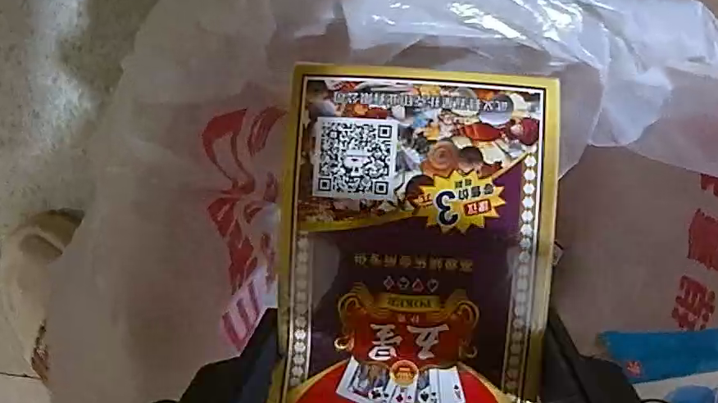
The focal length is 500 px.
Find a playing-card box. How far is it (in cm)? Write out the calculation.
Location: (413, 285)
Edges: (284, 314), (543, 330)
Span in pixels = √((543 - 284)² + (330 - 314)²) = 259 px
Physical span ≈ 5.6 cm
Distance from the camera = focal length · physical span / span in pixels = 500 · 5.6 / 259 = 10.8 cm
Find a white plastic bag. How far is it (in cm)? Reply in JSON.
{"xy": [575, 31], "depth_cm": 10.8}
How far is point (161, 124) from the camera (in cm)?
10.9
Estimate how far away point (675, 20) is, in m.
0.107
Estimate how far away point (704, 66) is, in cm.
12.4
